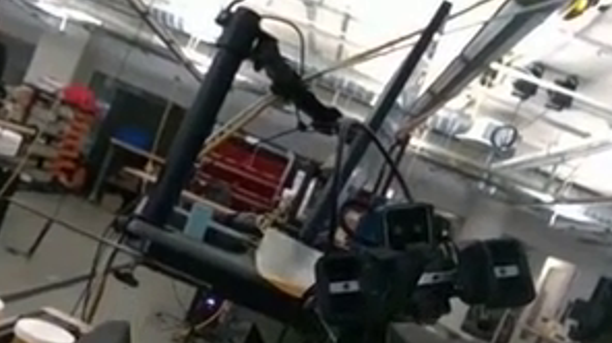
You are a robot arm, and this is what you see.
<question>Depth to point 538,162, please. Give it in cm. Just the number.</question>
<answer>423.6</answer>
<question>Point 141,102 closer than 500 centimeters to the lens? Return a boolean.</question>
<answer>true</answer>
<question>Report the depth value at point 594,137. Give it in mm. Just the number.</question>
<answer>4218</answer>
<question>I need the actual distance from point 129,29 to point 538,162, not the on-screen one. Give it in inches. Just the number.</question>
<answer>102.9</answer>
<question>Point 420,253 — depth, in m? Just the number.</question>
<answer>0.565</answer>
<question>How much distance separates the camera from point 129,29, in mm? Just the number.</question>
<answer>4207</answer>
